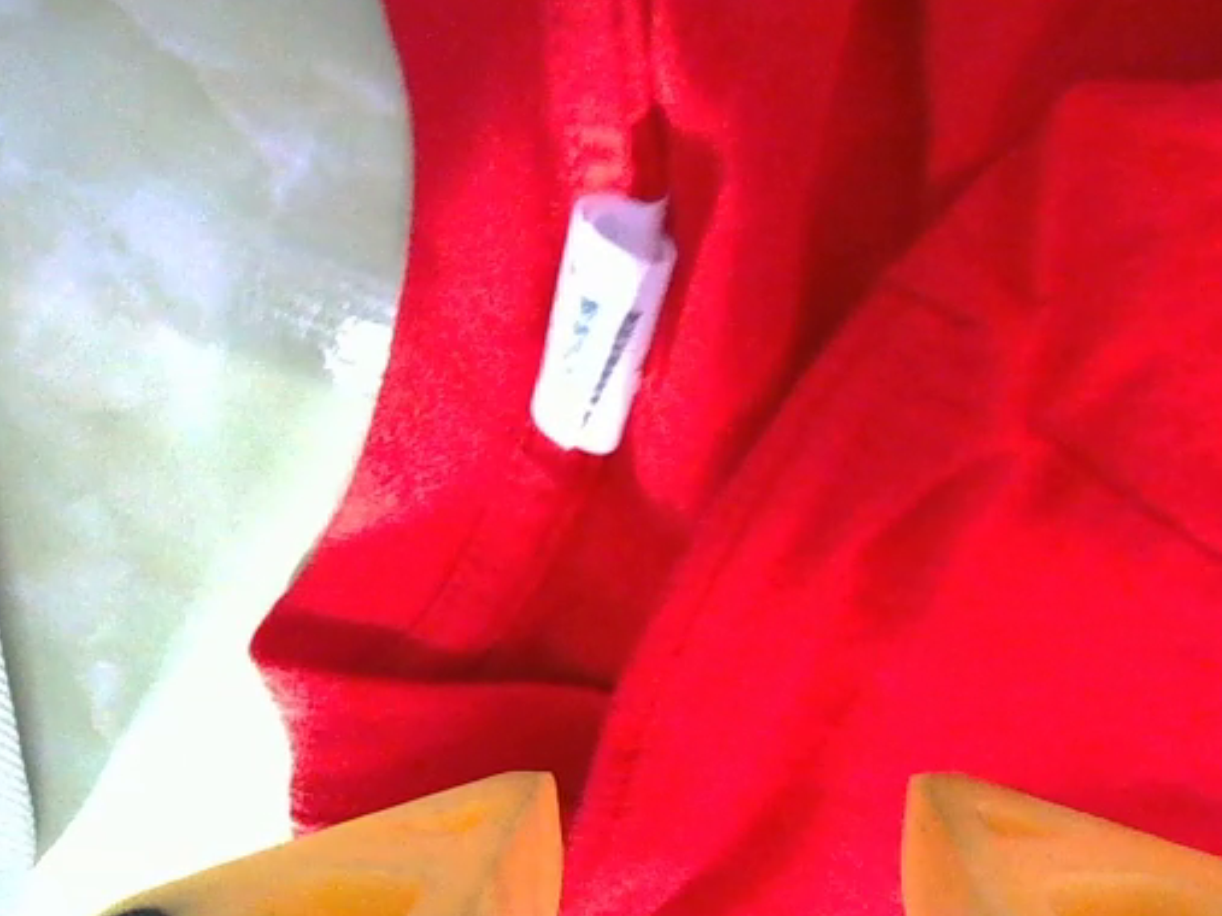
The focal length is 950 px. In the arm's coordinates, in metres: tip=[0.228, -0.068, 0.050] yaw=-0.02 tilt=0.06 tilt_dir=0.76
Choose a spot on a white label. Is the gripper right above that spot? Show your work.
White label: pixel (603, 333)
Where the gripper would land: (720, 574)
Error right in the picture ≈ -0.015 m
Error up in the picture ≈ 0.032 m
Picture right, in the arm's axes = (cos(yaw), sin(yaw)) = (cos(-0.02), sin(-0.02)) = (1.000, -0.020)
Picture up, in the arm's axes = (-sin(yaw), cos(yaw)) = (0.020, 1.000)
Move = error right * picture right + error up * picture up = -0.015 * (1.000, -0.020) + 0.032 * (0.020, 1.000) = (-0.014, 0.032) m
Goal = tip + move = (0.228, -0.068) + (-0.014, 0.032) = (0.214, -0.036) m
Length of the move = sqrt((-0.014)^2 + 0.032^2) = 0.035 m
Lined up (within 0.02 m)? 0.035 >= 0.02, so no
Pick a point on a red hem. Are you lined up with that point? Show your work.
Red hem: pixel (743, 852)
Where the gripper would land: (720, 574)
Error right in the picture ≈ 0.003 m
Error up in the picture ≈ -0.052 m
Picture right, in the arm's axes = (cos(yaw), sin(yaw)) = (cos(-0.02), sin(-0.02)) = (1.000, -0.020)
Picture up, in the arm's axes = (-sin(yaw), cos(yaw)) = (0.020, 1.000)
Move = error right * picture right + error up * picture up = 0.003 * (1.000, -0.020) + (-0.052) * (0.020, 1.000) = (0.002, -0.052) m
Goal = tip + move = (0.228, -0.068) + (0.002, -0.052) = (0.230, -0.120) m
Length of the move = sqrt(0.002^2 + (-0.052)^2) = 0.052 m
Lined up (within 0.02 m)? 0.052 >= 0.02, so no
